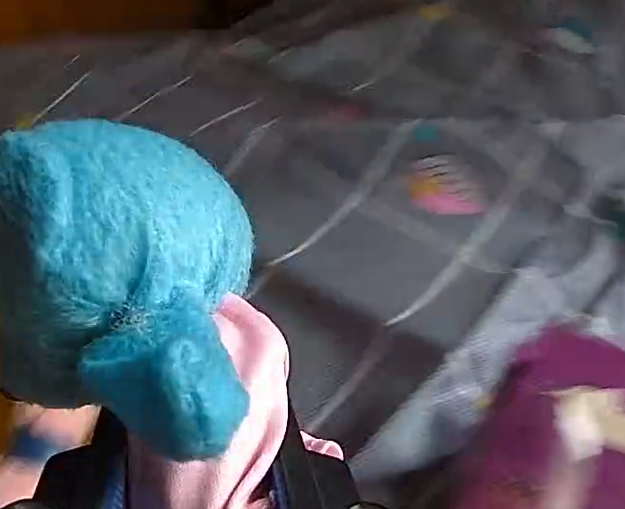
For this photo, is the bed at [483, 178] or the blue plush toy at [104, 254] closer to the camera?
the blue plush toy
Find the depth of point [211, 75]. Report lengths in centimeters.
roughly 65.6 cm
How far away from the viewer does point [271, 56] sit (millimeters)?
roughly 635 mm
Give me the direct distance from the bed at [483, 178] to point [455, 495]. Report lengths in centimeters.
roughly 29.5 cm
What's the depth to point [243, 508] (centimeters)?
roughly 9.3 cm
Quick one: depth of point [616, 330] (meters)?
roughly 0.382 m
